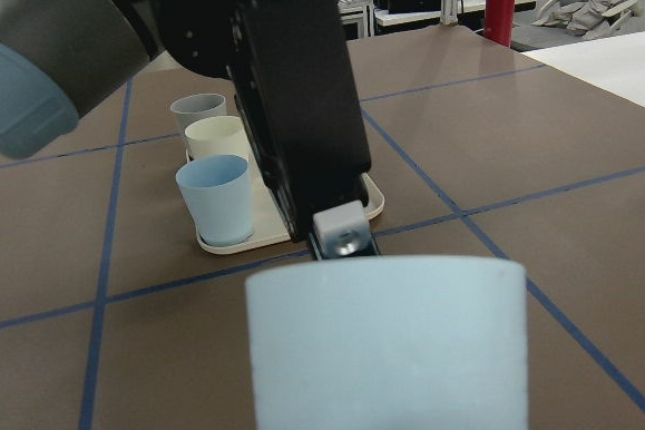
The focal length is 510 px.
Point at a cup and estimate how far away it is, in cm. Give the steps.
Pixel: (215, 193)
Edge pixels: (210, 156), (221, 245)
Size in pixels = sqrt((221 - 210)**2 + (245 - 156)**2) = 90 px
Physical size ~ 10.0 cm
Distance = focal length * physical size / size in pixels = 510 * 10.0 / 90 = 56.7 cm
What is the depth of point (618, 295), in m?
0.465
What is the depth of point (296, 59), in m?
0.175
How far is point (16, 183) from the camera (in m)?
0.748
